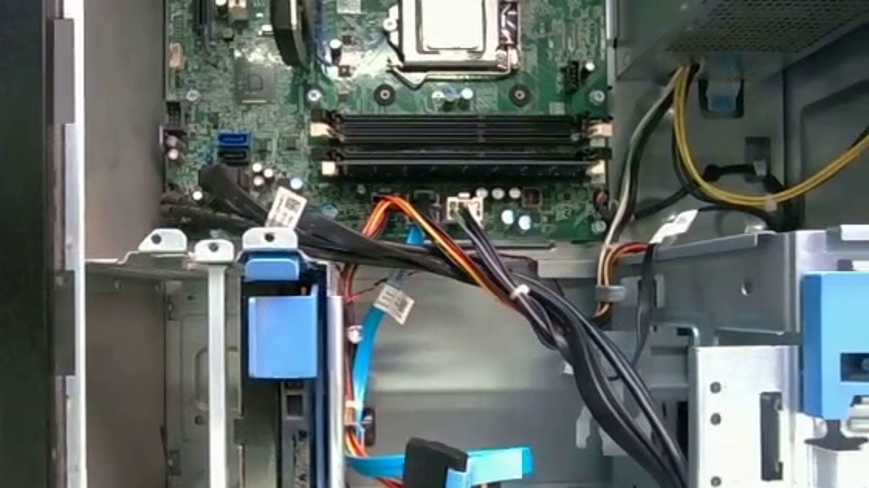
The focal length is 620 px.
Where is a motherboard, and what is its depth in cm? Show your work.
Position in the image: (353, 64)
Edges: (166, 83), (607, 83)
Size in the image = 607 - 166 = 441 px
Real size ≈ 24.5 cm
Depth = focal length * real size / size in the image = 620 * 24.5 / 441 = 34.4 cm
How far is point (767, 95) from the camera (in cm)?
35.4
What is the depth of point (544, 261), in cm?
34.6
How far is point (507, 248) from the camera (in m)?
0.347
